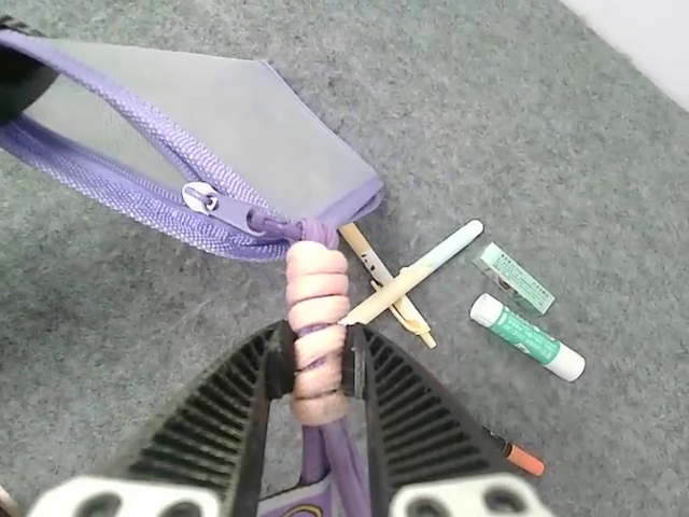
Question: Work out how far the green glue stick at column 528, row 337 is from the camera's viewpoint.
Answer: 32.2 centimeters

Question: For this image, determine the depth of the green eraser at column 517, row 278.
Answer: 33.7 centimeters

Question: Check whether the point at column 668, row 171 lies at a greater depth than the point at column 493, row 427.
Answer: yes

Question: What is the true 3D distance from the cream pen at column 415, row 278 to the yellow pen at column 371, row 264?
Answer: 3.0 centimeters

